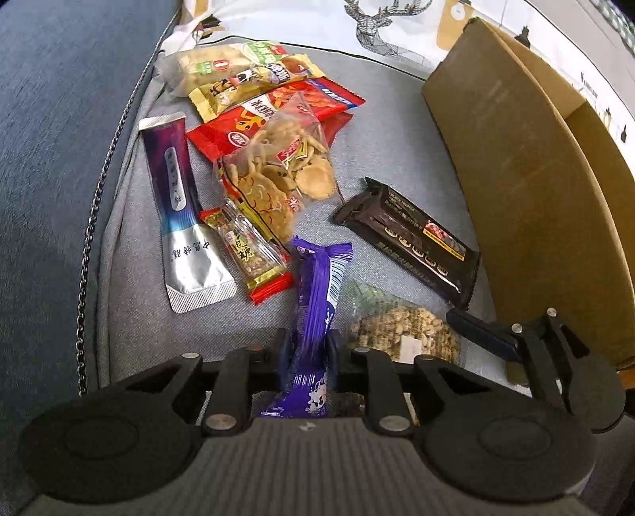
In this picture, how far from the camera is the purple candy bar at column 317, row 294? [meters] 0.15 meters
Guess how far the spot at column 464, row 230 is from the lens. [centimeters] 24 centimeters
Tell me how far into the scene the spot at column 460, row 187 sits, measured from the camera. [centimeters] 26 centimeters
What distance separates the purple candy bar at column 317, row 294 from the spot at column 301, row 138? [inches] 4 inches
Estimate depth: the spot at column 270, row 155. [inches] 6 inches
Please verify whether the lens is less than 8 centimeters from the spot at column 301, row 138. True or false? false
